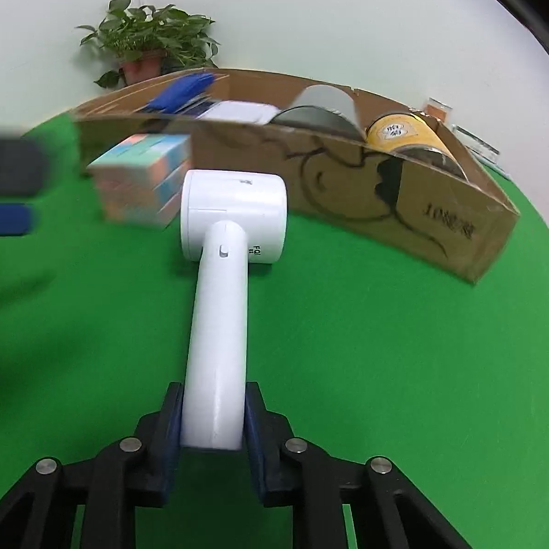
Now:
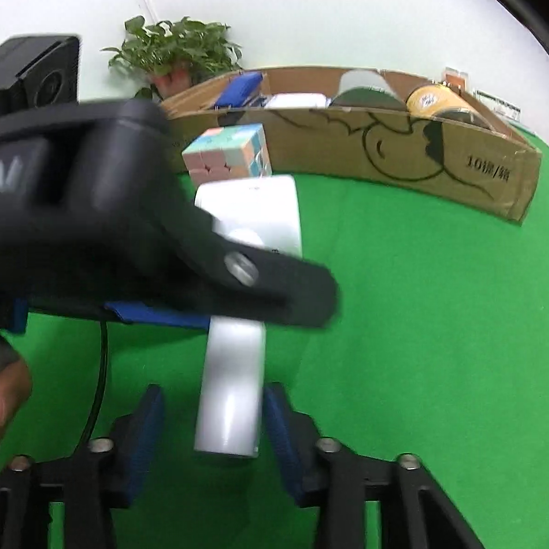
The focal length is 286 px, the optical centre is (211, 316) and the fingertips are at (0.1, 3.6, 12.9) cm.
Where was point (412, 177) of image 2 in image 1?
[353, 217]
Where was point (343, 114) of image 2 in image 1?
[283, 136]
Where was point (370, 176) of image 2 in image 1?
[303, 209]
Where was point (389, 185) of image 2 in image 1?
[324, 222]
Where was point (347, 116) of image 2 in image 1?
[287, 138]
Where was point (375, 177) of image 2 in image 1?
[309, 211]
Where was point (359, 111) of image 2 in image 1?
[303, 134]
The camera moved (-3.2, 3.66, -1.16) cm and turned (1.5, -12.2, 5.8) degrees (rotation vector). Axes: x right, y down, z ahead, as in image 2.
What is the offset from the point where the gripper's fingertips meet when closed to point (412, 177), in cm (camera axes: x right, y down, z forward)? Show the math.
Match in image 1: (353, 217)
Lens distortion: too large to triangulate
Estimated depth ≈ 16.8 cm
Right of the camera ≈ 16.3 cm
Down from the camera ≈ -11.3 cm
Offset = (right, down, depth) - fingertips = (16.3, -11.3, 16.8) - (0.1, 3.6, 12.9) = (16.2, -14.9, 3.9) cm
Between the fingers? no
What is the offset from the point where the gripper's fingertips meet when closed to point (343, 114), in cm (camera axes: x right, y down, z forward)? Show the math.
Match in image 1: (283, 136)
Lens distortion: too large to triangulate
Estimated depth ≈ 15.9 cm
Right of the camera ≈ 10.0 cm
Down from the camera ≈ -15.3 cm
Offset = (right, down, depth) - fingertips = (10.0, -15.3, 15.9) - (0.1, 3.6, 12.9) = (9.9, -18.9, 3.0) cm
Between the fingers? no
